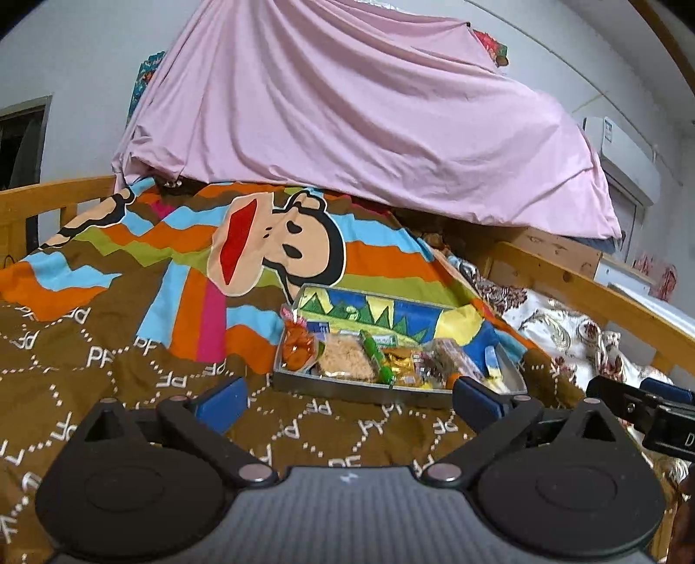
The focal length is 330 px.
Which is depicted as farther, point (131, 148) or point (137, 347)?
point (131, 148)

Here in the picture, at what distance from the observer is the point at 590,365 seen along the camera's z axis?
16.91 inches

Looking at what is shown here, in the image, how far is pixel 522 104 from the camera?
2.379 feet

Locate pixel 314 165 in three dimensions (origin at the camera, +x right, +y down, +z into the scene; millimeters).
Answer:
(-100, -369, 815)

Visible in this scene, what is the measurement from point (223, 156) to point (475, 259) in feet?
2.72

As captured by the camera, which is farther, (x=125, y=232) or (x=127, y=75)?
(x=127, y=75)

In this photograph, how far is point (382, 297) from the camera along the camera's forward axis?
2.019 ft

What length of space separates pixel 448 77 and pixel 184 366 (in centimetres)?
94.9

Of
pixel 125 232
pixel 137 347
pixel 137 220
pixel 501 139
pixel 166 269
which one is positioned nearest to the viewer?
pixel 137 347

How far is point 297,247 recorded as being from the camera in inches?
26.42

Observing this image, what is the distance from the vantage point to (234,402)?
0.12 m

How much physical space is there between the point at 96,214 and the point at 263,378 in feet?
1.71

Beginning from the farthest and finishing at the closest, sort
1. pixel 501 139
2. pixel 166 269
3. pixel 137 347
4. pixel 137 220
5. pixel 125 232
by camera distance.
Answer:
pixel 501 139, pixel 137 220, pixel 125 232, pixel 166 269, pixel 137 347

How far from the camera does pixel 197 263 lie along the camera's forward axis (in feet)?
1.68

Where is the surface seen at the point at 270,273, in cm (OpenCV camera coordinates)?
(-15.0, -5.3, 58.6)

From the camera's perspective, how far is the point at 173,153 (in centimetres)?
72.0

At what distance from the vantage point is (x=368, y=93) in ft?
2.54

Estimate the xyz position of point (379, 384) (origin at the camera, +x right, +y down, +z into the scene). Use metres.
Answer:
(0.035, 0.101, 0.390)

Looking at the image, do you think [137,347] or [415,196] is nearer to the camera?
[137,347]

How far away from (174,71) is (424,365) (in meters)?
1.04

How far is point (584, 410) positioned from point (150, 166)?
0.95 meters

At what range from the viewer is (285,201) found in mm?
728

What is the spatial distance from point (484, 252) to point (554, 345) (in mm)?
494
